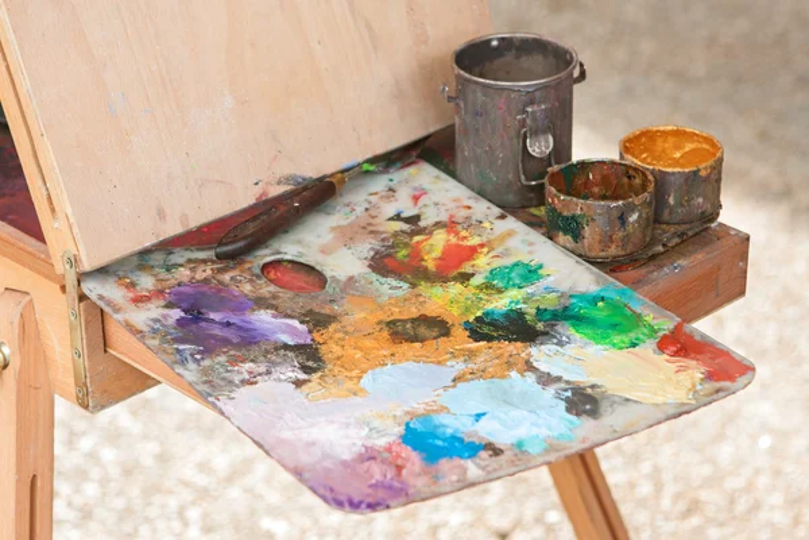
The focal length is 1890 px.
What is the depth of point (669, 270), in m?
0.926
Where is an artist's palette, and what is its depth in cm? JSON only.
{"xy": [411, 340], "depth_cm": 86.7}
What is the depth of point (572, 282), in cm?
90.0
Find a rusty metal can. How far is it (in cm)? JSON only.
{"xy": [513, 114], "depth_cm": 95.8}
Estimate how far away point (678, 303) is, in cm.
93.4
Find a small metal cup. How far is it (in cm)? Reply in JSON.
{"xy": [600, 208], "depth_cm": 90.9}
